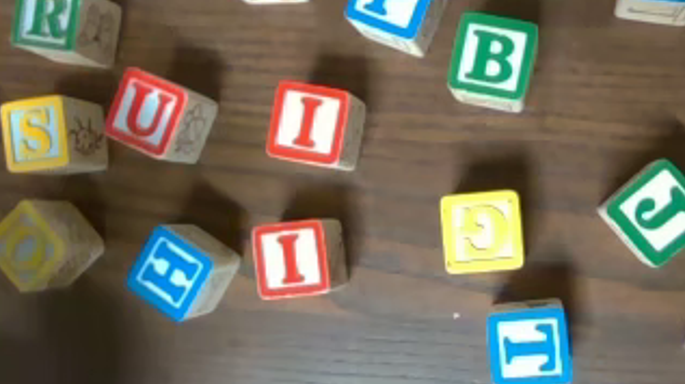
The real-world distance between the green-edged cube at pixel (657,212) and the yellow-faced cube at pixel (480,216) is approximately 2.6 in.
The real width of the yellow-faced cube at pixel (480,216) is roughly 1.1 in.
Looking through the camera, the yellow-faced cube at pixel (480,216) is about 10.6 in away.
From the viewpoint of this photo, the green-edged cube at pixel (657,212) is 10.2 in away.
